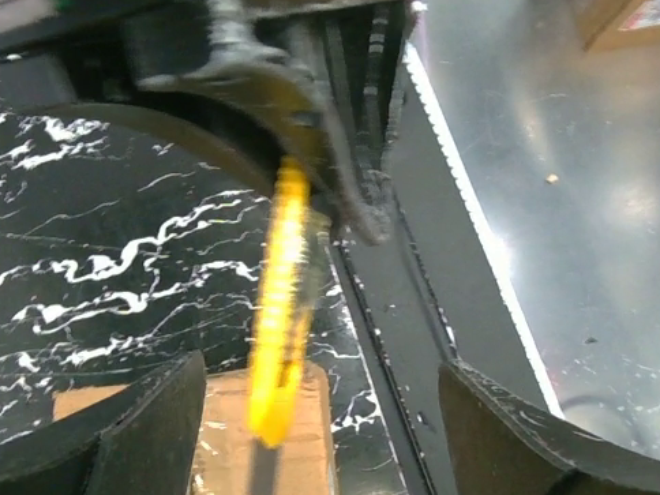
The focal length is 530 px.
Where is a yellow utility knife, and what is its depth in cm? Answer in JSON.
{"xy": [296, 263], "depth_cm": 15.8}
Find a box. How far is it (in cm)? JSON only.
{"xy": [623, 8], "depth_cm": 44.2}
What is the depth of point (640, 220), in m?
0.486
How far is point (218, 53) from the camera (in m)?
0.087
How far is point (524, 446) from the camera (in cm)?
9.3
